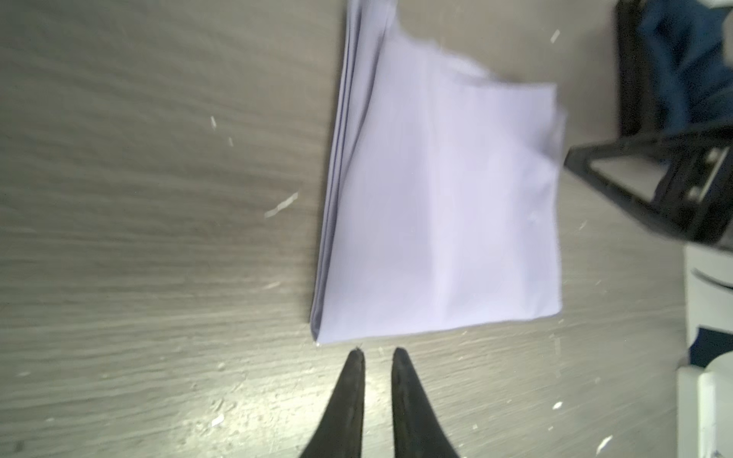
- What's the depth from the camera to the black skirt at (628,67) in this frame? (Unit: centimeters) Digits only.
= 35.8
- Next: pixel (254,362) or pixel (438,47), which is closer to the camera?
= pixel (254,362)
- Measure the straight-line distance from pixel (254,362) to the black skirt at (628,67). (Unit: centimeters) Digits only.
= 54.8
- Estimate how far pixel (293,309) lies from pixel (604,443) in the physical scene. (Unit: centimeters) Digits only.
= 41.4
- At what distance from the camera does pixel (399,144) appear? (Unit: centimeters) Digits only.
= 18.3
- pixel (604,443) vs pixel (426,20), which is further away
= pixel (604,443)
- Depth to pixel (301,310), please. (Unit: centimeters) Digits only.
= 16.3
